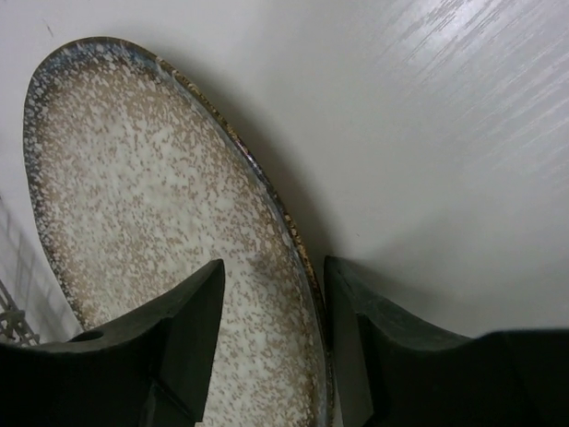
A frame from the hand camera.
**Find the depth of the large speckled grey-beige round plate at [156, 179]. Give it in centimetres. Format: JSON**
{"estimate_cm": 17.0}

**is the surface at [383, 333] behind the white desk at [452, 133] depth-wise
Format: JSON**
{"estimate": false}

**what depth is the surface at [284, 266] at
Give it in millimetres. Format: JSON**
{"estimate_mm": 138}

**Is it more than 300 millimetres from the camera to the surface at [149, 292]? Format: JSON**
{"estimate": false}

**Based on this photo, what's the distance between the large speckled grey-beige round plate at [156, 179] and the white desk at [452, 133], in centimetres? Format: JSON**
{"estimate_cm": 12.7}

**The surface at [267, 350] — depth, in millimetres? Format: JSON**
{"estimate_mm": 162}

